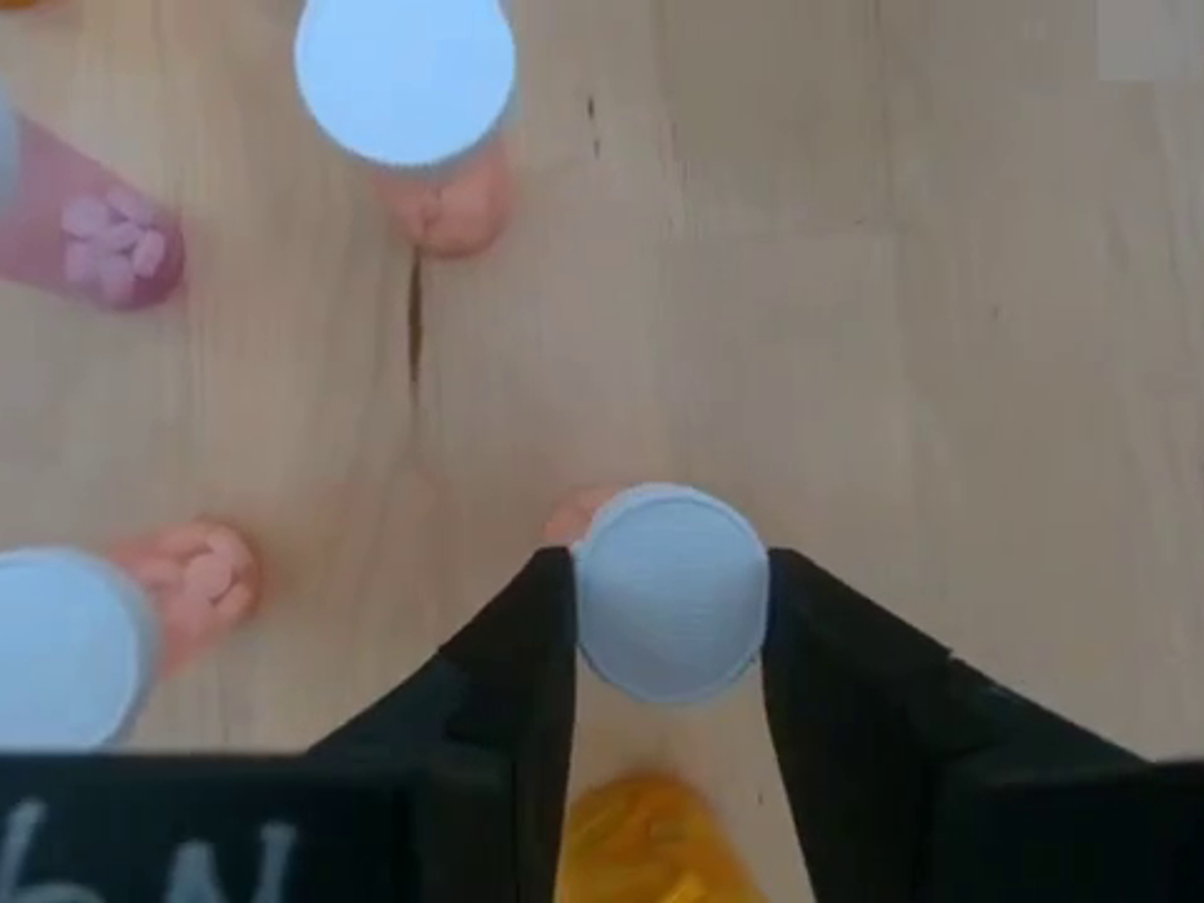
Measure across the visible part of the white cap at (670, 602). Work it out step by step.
Actual size: about 2.6 cm
Endpoints: (670, 485), (670, 703)
Size in the image = 703 - 485 = 218 px
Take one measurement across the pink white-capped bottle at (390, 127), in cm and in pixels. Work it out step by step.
Actual size: about 2.0 cm
Endpoints: (322, 127), (500, 127)
Size in the image = 500 - 322 = 178 px
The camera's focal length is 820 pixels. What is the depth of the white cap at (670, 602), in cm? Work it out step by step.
Depth = focal length * actual size / size in the image = 820 * 2.6 / 218 = 9.8 cm
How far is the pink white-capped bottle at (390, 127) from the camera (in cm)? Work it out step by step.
Depth = focal length * actual size / size in the image = 820 * 2.0 / 178 = 9.2 cm
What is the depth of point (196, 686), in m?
0.15
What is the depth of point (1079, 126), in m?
0.17
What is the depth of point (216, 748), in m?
0.15
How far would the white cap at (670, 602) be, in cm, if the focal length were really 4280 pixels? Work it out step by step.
Depth = focal length * actual size / size in the image = 4280 * 2.6 / 218 = 51.0 cm
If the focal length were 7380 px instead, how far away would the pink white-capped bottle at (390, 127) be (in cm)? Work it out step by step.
Depth = focal length * actual size / size in the image = 7380 * 2.0 / 178 = 82.9 cm
